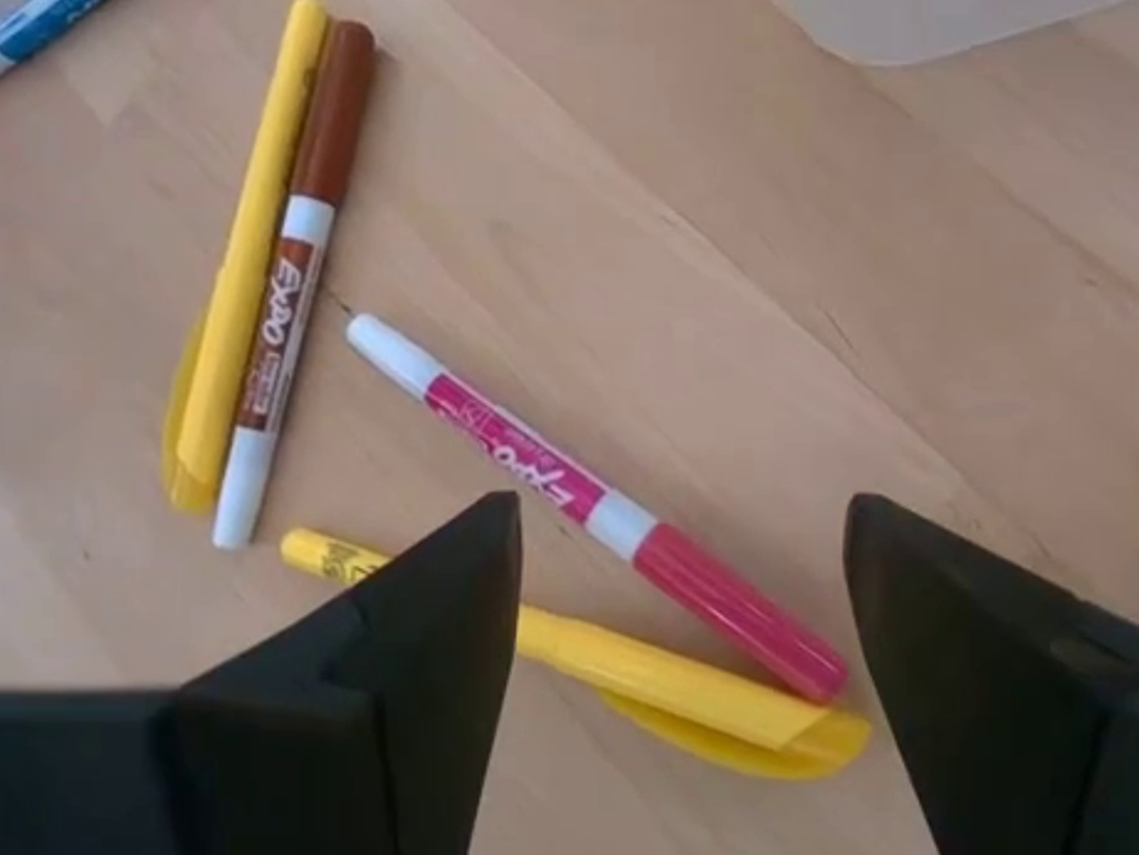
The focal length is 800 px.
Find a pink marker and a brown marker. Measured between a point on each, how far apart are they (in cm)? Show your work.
Pink marker: pixel (678, 567), depth: about 16.2 cm
Brown marker: pixel (327, 151), depth: about 20.1 cm
Gap across the image: about 12.9 cm
Depth gap = 20.1 - 16.2 = 3.9 cm
Distance = sqrt(gap across the image^2 + depth gap^2) = sqrt(12.9^2 + 3.9^2) = 13.5 cm
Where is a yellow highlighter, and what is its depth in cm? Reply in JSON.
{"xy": [754, 730], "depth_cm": 15.3}
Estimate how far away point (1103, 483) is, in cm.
14.8
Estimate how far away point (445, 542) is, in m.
0.086
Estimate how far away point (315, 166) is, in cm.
20.1
